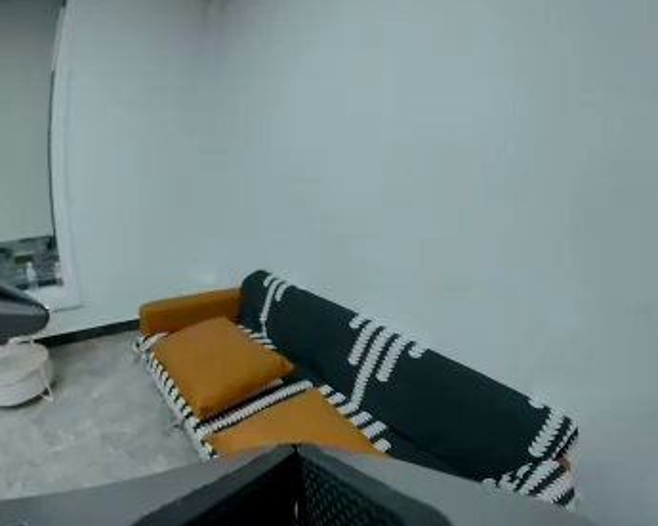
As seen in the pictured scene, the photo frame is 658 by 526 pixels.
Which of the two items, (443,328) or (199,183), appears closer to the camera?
(443,328)

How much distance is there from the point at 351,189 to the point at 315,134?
12.93 inches

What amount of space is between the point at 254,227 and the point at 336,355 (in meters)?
0.868

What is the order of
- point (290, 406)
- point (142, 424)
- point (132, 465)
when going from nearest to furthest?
point (290, 406) < point (132, 465) < point (142, 424)

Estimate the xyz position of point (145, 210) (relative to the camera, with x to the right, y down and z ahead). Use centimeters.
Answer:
(-124.1, -39.1, 174.4)

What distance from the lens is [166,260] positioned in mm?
1904

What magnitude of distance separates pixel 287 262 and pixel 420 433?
94.2 centimetres

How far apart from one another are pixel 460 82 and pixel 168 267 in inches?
79.63

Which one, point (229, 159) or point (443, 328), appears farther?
point (229, 159)

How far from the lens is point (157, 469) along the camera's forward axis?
2.751ft

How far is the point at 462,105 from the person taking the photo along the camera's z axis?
30.92 inches

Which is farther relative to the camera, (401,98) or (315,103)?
(315,103)

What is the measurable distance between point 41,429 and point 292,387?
1253 millimetres

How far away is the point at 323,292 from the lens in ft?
4.032

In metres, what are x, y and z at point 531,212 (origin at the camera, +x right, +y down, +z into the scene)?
(0.522, -0.140, 0.681)

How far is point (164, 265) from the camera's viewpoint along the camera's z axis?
6.236 feet

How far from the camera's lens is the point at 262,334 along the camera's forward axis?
138.2cm

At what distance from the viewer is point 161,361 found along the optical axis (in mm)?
948

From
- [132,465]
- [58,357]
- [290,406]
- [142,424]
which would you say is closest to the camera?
[290,406]

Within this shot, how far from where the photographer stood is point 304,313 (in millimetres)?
1221

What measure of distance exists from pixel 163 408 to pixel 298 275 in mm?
960

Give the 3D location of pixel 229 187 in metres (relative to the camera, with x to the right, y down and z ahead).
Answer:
(-0.612, -0.484, 1.729)

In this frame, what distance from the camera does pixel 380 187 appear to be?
1.010 metres
